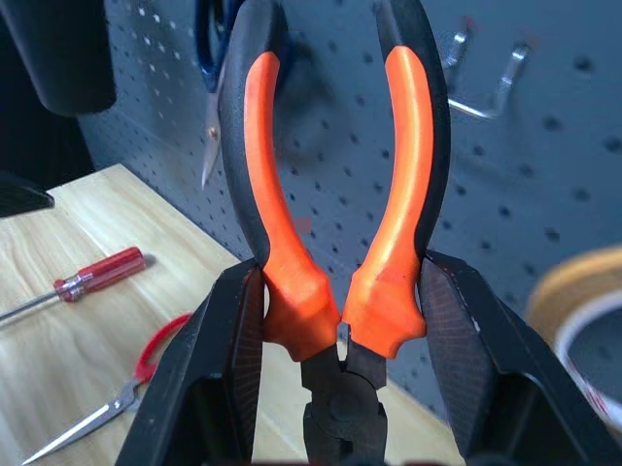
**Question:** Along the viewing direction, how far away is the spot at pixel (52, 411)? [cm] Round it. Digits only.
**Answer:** 30

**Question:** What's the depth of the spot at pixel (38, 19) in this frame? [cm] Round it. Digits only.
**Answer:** 26

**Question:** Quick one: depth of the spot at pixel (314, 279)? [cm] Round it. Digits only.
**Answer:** 9

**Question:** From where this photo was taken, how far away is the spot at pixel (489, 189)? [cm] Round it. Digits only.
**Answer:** 19

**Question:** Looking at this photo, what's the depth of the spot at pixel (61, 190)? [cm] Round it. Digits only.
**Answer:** 51

